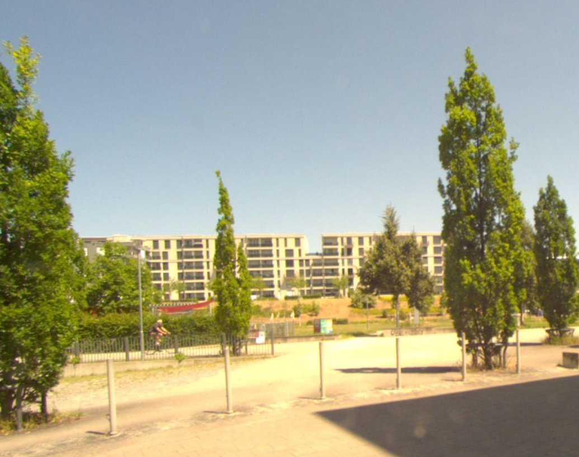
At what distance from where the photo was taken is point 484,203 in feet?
37.4

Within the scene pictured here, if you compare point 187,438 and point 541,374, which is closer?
point 187,438

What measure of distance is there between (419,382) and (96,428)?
19.5ft

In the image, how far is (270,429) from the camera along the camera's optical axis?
23.5 ft

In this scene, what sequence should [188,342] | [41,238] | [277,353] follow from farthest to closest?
1. [188,342]
2. [277,353]
3. [41,238]

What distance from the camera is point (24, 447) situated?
294 inches

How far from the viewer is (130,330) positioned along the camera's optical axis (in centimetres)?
3286

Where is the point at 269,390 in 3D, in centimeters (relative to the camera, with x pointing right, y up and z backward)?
(-37, -348, -1119)

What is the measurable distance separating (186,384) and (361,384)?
4.73 m

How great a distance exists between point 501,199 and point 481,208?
83cm

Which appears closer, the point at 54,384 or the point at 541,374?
the point at 54,384

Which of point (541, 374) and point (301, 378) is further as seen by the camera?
point (301, 378)

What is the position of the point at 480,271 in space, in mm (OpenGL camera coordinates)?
(4288, -873, -10843)

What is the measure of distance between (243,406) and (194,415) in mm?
845

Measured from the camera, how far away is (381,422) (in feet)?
22.8

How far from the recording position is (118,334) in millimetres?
32864

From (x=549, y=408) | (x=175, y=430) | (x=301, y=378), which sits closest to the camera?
(x=549, y=408)

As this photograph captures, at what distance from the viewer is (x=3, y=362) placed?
7.88 metres

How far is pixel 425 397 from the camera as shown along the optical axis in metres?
8.70

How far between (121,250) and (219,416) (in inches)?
1269

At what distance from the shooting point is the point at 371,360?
17.4 m

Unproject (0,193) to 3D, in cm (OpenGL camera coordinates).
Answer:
(-369, 36, -862)

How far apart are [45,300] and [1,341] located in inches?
30.2
